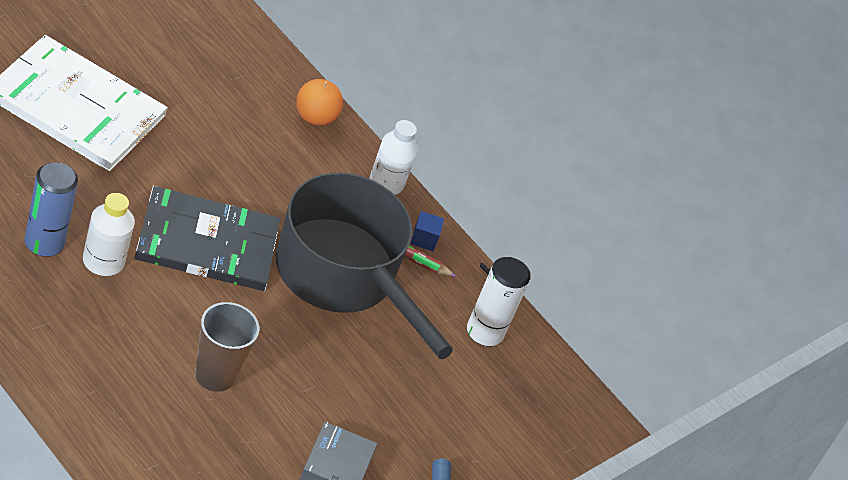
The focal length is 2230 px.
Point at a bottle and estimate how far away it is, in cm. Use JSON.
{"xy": [109, 236], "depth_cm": 287.3}
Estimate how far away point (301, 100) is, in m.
3.18
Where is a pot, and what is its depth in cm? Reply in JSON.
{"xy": [349, 249], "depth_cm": 306.5}
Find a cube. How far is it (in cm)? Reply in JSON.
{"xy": [427, 231], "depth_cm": 308.2}
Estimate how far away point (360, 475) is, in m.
2.79
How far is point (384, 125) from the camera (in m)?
4.50
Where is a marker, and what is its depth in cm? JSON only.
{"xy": [427, 262], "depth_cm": 307.2}
